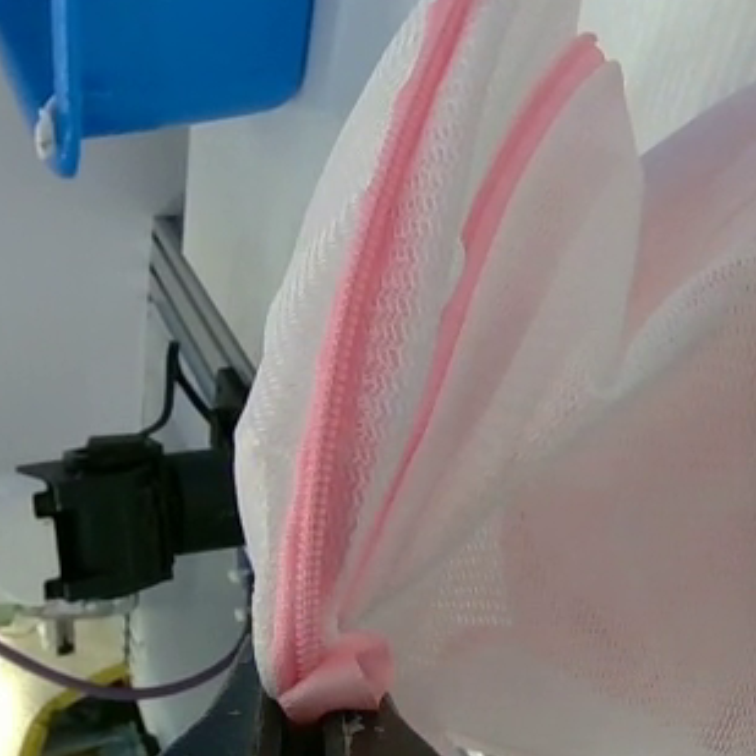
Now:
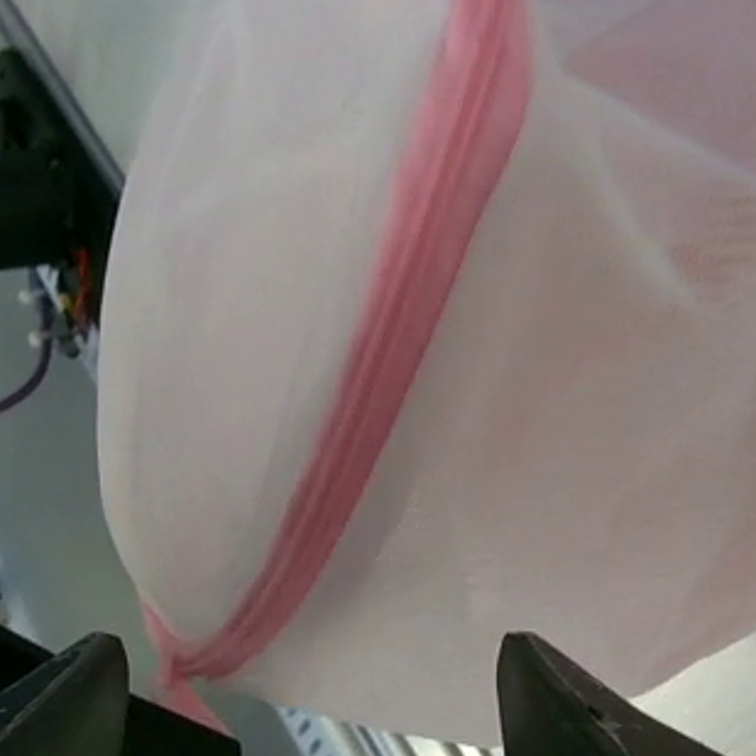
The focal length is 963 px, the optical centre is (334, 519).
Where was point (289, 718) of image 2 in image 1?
out of view
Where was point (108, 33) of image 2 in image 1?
hidden
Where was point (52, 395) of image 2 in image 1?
hidden
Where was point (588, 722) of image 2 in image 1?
on the gripper
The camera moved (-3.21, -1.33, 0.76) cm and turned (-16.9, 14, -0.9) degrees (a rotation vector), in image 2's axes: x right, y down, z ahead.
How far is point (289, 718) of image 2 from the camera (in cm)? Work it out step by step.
Same point in image 1: out of view, so can't triangulate
Depth by eye: about 48.8 cm
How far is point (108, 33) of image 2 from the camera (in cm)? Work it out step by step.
Same point in image 1: hidden, so can't triangulate
Depth by eye: about 45.5 cm
